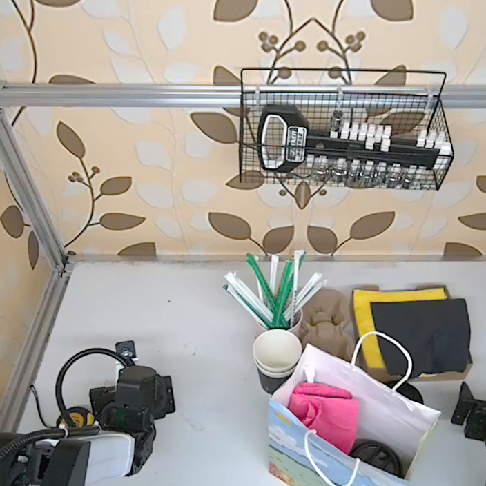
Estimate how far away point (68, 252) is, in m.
1.267
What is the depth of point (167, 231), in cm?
120.7
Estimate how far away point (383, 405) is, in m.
0.756
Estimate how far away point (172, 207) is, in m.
1.149
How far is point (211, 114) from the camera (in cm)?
97.0
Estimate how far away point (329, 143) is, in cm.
84.5
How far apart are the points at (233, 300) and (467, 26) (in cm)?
61.0
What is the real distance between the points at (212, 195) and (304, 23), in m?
0.399
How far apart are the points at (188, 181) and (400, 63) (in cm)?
47.9
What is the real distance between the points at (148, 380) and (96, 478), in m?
0.195
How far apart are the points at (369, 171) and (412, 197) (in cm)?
28.8
